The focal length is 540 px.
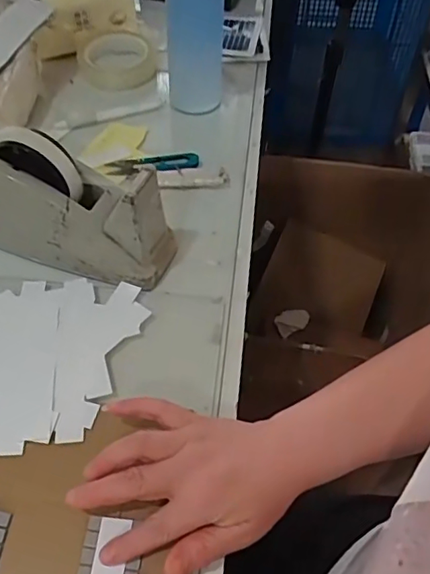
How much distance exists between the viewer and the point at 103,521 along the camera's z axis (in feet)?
1.17

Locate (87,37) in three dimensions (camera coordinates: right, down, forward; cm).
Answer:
(-17.4, -33.8, 74.8)

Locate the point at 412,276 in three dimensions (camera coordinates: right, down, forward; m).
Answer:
(0.415, -0.019, 1.150)

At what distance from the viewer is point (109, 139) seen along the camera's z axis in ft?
2.10

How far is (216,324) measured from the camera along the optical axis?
18.88 inches

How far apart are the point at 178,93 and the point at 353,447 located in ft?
1.57

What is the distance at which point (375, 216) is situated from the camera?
108.0 cm

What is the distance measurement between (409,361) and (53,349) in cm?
28.6

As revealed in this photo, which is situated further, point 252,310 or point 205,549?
point 252,310

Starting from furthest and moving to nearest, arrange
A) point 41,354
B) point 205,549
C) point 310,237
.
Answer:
point 310,237 > point 41,354 > point 205,549

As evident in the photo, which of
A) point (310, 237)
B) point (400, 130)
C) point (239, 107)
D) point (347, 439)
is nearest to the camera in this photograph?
point (347, 439)

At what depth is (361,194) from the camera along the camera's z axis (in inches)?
41.15

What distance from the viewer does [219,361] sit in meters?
0.46

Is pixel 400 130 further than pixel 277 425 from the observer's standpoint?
Yes

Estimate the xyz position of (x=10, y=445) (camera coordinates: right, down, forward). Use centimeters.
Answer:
(-15.3, 11.9, 39.1)

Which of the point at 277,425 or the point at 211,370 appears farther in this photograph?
the point at 211,370

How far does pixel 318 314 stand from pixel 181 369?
760 mm

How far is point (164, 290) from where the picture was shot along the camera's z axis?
0.50 m

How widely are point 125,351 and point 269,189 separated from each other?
671 mm

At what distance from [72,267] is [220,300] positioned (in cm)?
14.4

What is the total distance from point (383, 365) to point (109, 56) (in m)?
0.56

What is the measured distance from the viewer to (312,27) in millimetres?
1691

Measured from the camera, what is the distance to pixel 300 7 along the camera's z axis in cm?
153.5
